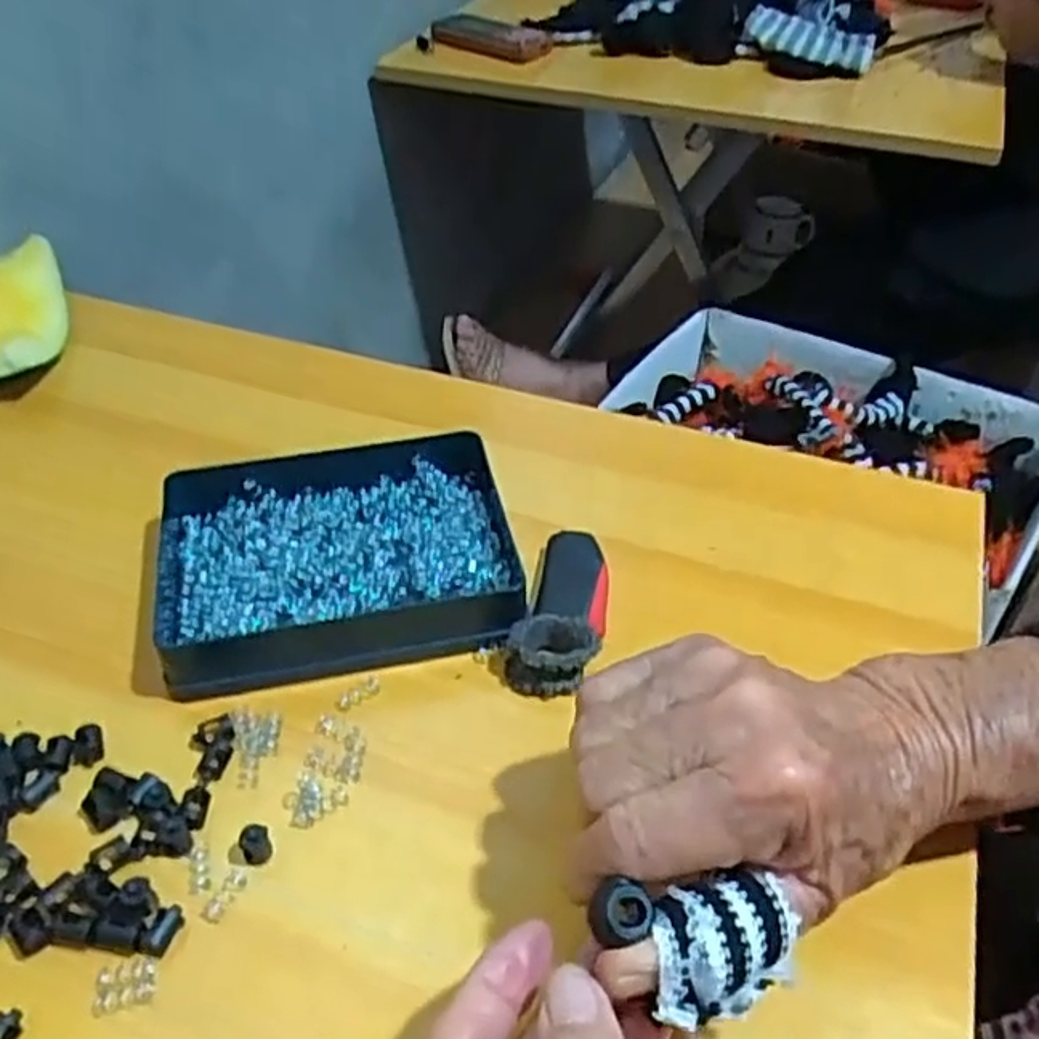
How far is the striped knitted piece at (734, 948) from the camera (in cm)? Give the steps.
Edges: (725, 869), (725, 1019)
Actual size ≈ 4.0 cm
Apparent size = 1019 - 869 = 150 px
Focal length ≈ 930 px
Depth = focal length × actual size / apparent size = 930 × 4.0 / 150 = 24.8 cm
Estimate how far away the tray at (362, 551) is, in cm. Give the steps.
Edges: (153, 596), (513, 537)
Actual size ≈ 15.8 cm
Apparent size = √((513 - 153)² + (596 - 537)²) = 365 px
Depth = focal length × actual size / apparent size = 930 × 15.8 / 365 = 40.3 cm
